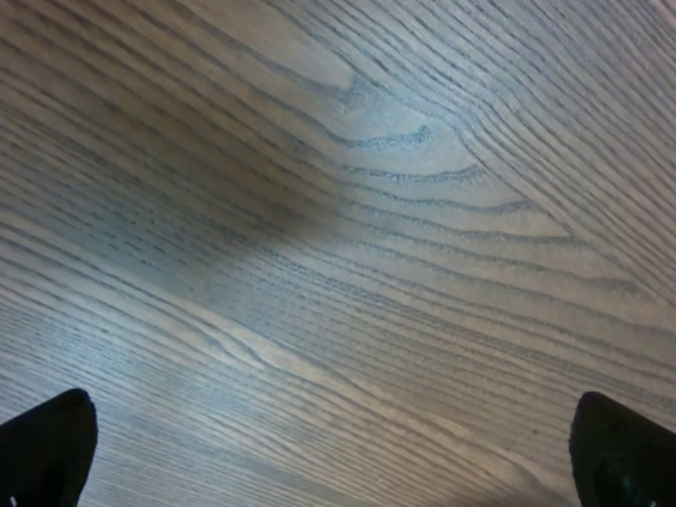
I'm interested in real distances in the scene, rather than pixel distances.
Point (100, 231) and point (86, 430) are 12.2 centimeters apart.
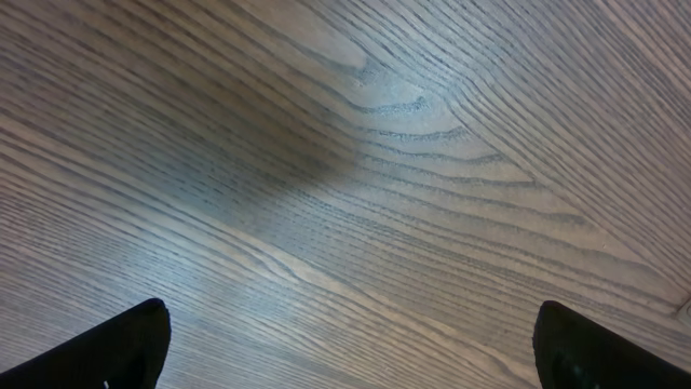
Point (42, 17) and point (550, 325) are 23.3 centimeters apart.
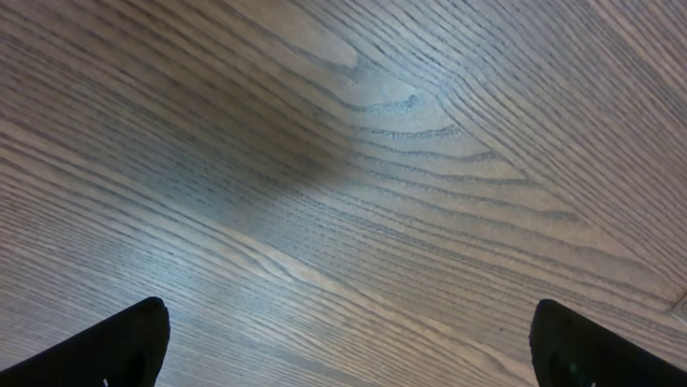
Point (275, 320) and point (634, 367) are 21.3 centimeters apart.
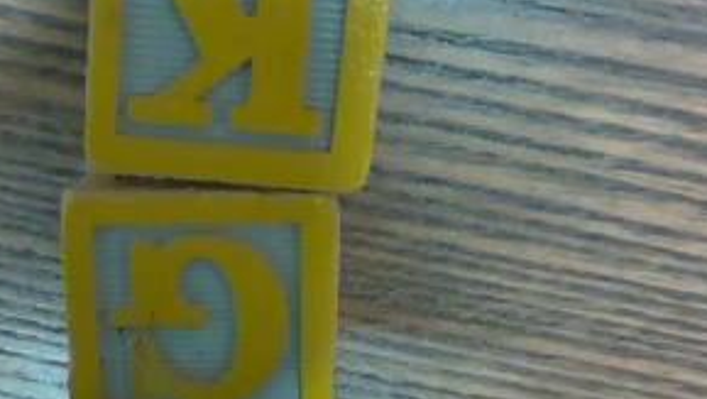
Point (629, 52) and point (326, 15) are 5.3 centimeters apart.
